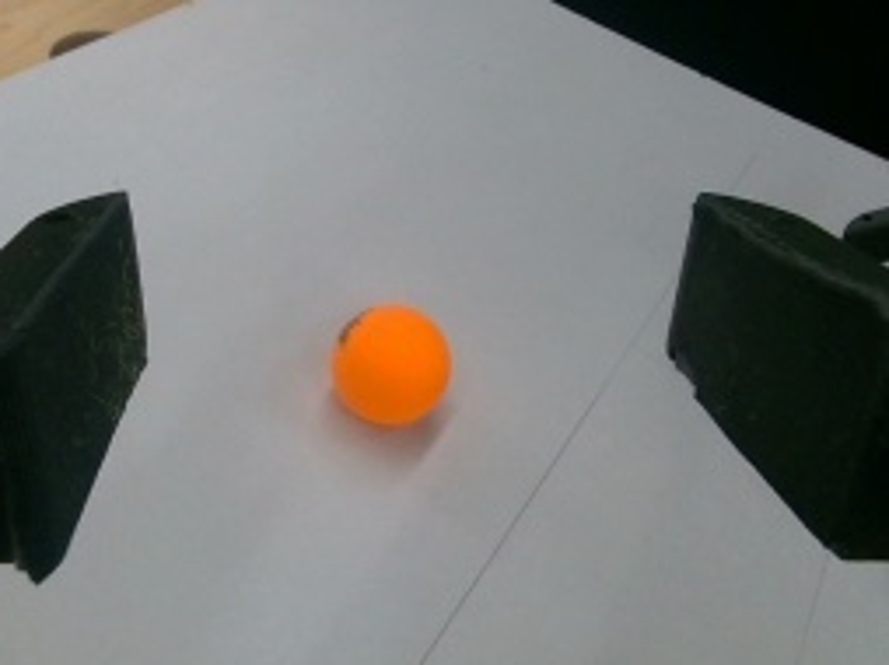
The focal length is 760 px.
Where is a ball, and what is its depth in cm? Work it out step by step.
Pixel: (390, 365)
Edge pixels: (392, 302), (392, 428)
Apparent size = 428 - 302 = 126 px
Actual size ≈ 4.1 cm
Distance from the camera = focal length * actual size / apparent size = 760 * 4.1 / 126 = 24.7 cm
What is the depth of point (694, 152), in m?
0.419
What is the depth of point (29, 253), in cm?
8.6
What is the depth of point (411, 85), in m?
0.415
